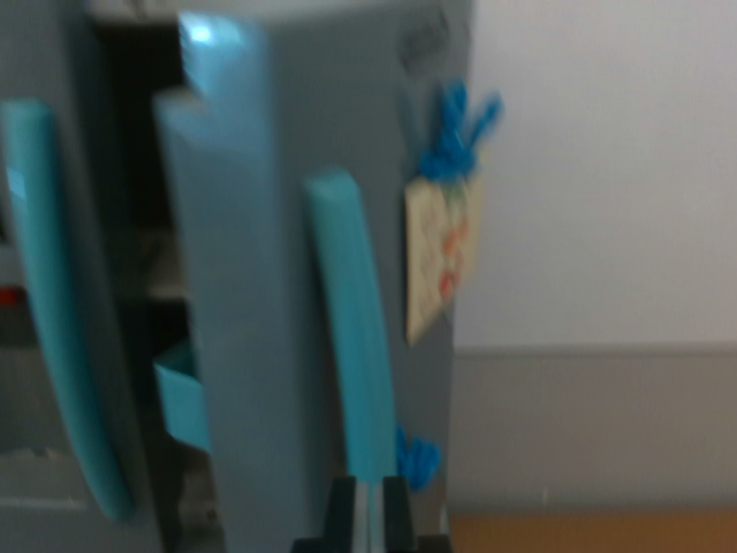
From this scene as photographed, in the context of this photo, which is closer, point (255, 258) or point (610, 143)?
point (255, 258)

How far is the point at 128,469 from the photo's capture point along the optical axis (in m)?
0.411

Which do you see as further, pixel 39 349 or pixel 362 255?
pixel 39 349

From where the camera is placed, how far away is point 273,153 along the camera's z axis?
205 mm

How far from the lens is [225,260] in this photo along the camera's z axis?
0.758 ft

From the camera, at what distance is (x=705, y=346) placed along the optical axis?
64.5 cm

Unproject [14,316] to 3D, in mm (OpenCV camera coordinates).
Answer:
(-197, 18, 390)

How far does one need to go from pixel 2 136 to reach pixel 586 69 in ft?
1.329

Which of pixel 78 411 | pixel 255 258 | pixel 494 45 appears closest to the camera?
pixel 255 258

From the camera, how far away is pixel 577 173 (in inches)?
22.54

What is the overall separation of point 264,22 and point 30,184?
0.169 meters

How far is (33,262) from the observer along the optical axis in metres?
0.319

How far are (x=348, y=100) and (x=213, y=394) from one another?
4.63 inches

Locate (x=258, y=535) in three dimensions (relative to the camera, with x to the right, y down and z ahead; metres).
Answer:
(-0.046, 0.102, 0.287)

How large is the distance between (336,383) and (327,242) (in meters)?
0.063

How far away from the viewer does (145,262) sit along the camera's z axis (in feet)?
1.399

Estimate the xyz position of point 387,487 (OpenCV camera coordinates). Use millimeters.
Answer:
(3, 41, 142)

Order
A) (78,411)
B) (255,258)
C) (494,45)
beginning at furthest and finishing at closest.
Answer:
(494,45), (78,411), (255,258)

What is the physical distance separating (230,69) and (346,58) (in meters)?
0.044

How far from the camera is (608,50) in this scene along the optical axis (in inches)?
20.80

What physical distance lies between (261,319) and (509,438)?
1.483 feet

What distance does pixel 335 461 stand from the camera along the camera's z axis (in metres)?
0.277

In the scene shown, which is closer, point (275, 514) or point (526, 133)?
point (275, 514)
